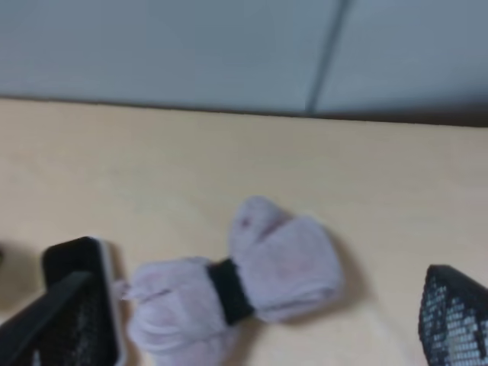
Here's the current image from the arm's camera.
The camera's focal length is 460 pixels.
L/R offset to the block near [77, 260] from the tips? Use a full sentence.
Centering the tool tip on the block near [77, 260] calls for a sideways translation of 15.6 centimeters to the left.
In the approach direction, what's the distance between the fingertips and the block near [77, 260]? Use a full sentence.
The remaining forward travel before the fingers are even with the block near [77, 260] is 29.5 centimeters.
